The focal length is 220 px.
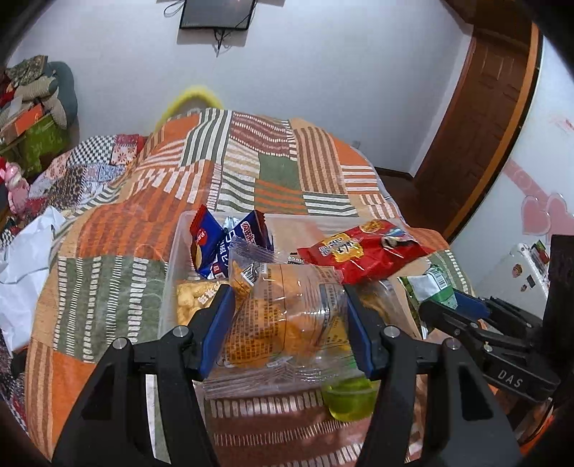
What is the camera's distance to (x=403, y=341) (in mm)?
65

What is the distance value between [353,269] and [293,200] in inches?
12.90

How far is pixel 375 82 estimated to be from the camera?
1299 millimetres

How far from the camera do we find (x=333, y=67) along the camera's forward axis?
1.171 meters

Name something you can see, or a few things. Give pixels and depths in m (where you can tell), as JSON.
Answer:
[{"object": "clear plastic bin", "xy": [172, 266]}, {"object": "green jelly cup", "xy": [349, 399], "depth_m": 0.139}, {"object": "wooden door", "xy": [481, 119]}, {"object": "red chip bag", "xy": [362, 251], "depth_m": 0.187}]

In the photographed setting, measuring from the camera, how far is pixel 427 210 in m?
1.828

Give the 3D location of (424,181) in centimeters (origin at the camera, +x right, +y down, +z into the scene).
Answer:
(140.3, -51.8, 190.1)

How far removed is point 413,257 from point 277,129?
0.589m

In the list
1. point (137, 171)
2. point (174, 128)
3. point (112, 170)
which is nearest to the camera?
point (137, 171)

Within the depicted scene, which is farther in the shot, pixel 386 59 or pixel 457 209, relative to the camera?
pixel 457 209

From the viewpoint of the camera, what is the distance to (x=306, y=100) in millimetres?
1330

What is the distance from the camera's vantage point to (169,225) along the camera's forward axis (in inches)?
9.82

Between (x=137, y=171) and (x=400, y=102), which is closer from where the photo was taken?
(x=137, y=171)

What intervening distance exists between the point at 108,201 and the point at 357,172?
0.621 metres

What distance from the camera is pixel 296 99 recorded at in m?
1.311

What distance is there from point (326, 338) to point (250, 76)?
1458 millimetres

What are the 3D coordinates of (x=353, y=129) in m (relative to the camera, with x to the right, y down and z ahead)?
(0.538, -0.835, 1.601)

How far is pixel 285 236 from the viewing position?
22.2 centimetres
